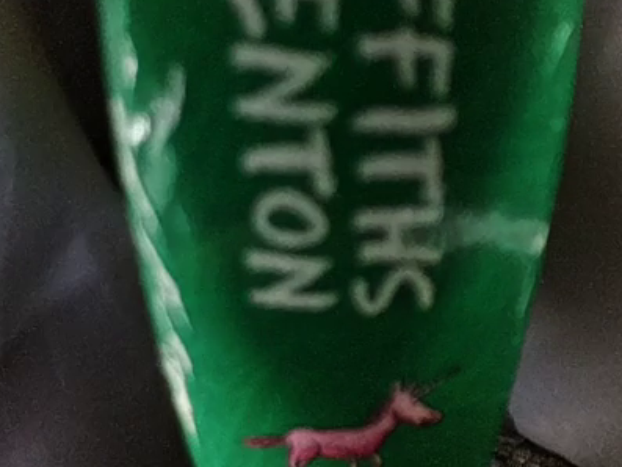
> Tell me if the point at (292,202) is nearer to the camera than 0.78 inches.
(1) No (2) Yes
1
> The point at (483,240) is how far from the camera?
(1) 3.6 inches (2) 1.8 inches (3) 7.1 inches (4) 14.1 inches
2
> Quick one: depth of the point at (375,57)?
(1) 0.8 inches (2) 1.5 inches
2
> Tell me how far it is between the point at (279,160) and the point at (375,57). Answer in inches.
0.4 inches
